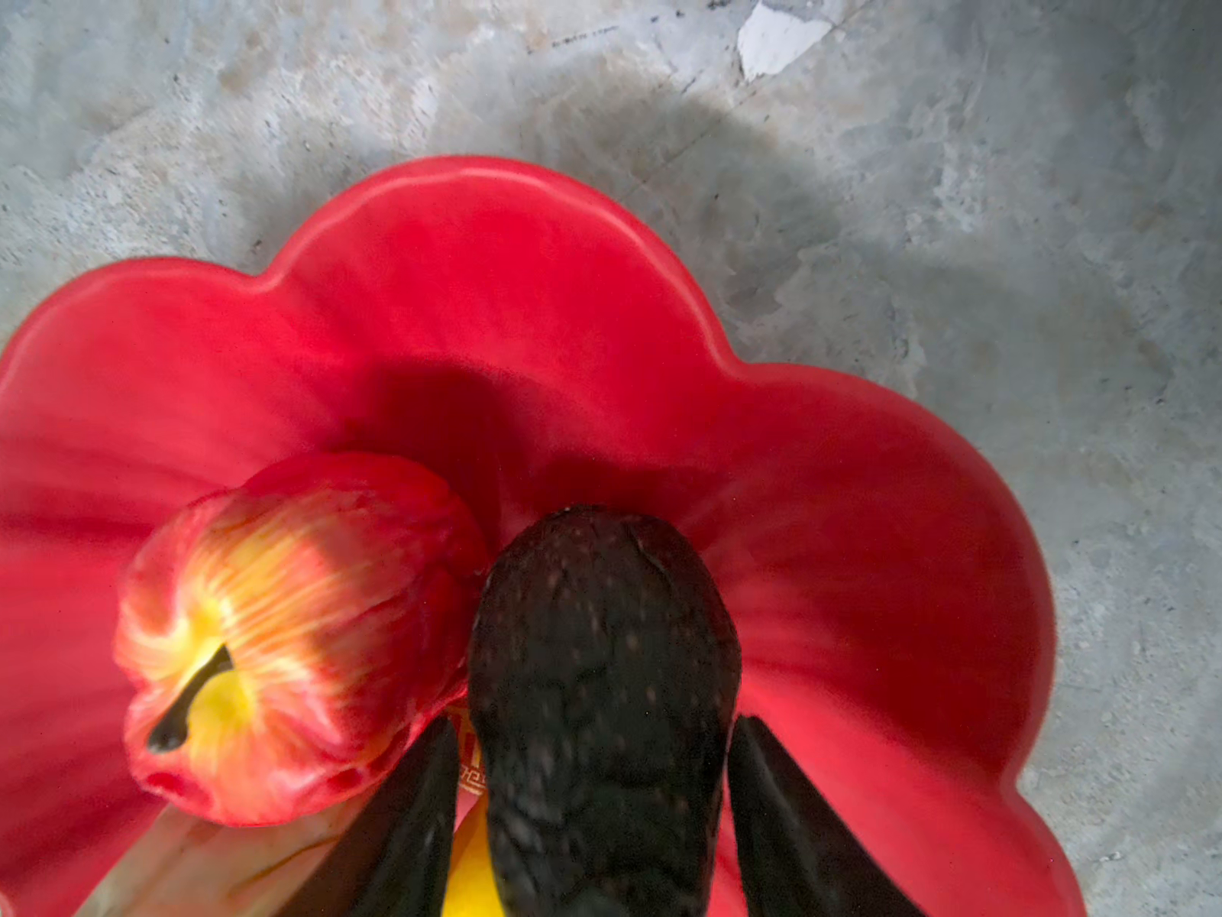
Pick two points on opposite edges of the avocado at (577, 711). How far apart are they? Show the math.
True size ≈ 4.5 cm
Opposite edges: (470, 711), (733, 711)
Size in the image = 733 − 470 = 263 px
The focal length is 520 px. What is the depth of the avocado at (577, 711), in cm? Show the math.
Distance from the camera = focal length × true size ÷ size in the image = 520 × 4.5 ÷ 263 = 8.9 cm
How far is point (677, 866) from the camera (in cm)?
7.6
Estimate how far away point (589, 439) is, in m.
0.125
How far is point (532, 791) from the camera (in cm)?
7.9
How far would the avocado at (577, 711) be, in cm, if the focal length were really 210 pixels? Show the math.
Distance from the camera = focal length × true size ÷ size in the image = 210 × 4.5 ÷ 263 = 3.6 cm
